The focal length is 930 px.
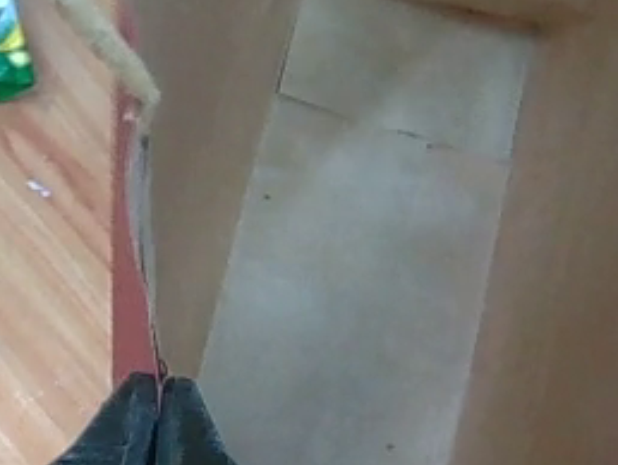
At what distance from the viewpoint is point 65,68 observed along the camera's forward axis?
37.7 cm

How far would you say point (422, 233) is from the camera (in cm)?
38.6

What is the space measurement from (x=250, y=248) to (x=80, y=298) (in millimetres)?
71

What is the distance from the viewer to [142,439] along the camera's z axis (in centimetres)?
10.9

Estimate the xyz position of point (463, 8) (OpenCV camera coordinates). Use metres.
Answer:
(0.063, -0.093, 0.402)

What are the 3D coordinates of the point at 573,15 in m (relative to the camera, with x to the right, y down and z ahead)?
(0.100, -0.083, 0.375)

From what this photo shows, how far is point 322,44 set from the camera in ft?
1.291

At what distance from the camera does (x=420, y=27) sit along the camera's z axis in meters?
0.400

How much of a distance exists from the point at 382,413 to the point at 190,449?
0.878 feet

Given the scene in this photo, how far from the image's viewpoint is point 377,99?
0.394 meters

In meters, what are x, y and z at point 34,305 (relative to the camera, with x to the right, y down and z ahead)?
(-0.108, 0.029, 0.355)

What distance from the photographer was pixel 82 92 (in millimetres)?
379

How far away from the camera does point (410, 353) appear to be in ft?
1.226

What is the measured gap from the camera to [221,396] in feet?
1.184
